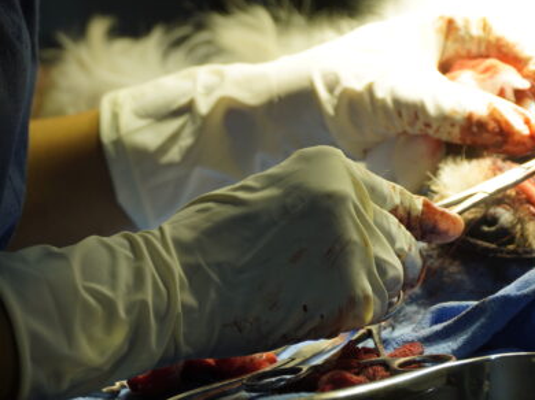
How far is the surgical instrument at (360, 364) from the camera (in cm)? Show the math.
Endpoints: (246, 391), (418, 342)
Physical size ≈ 8.2 cm
Size in pixels = √((418 - 246)² + (391 - 342)²) = 179 px
Focal length ≈ 3090 px
Distance from the camera = focal length × physical size / size in pixels = 3090 × 8.2 / 179 = 141.6 cm
